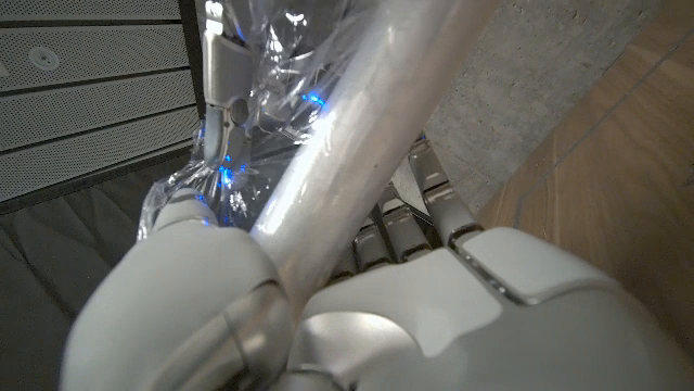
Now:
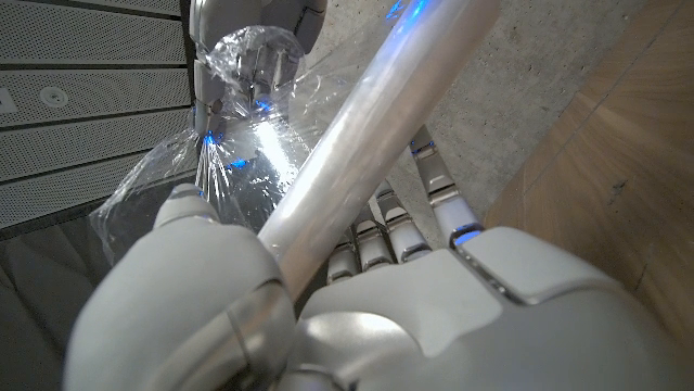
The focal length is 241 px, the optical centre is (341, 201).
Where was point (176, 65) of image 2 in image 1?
[170, 20]
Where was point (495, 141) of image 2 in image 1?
[522, 104]
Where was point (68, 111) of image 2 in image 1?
[61, 74]
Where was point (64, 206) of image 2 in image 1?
[71, 175]
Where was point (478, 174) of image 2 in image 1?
[500, 141]
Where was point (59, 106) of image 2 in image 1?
[50, 69]
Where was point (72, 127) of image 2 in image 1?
[67, 92]
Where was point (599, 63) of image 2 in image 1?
[662, 6]
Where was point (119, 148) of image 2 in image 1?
[119, 114]
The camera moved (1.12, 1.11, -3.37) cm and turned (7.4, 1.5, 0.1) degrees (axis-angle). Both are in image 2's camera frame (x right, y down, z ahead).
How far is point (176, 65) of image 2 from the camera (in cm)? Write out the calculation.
Match in image 1: (170, 20)
Lens distortion: small, but non-square pixels can throw off triangulation
Depth ≈ 127.4 cm
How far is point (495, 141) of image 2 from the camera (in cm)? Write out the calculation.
Match in image 1: (522, 104)
Lens distortion: small, but non-square pixels can throw off triangulation
Depth ≈ 74.1 cm
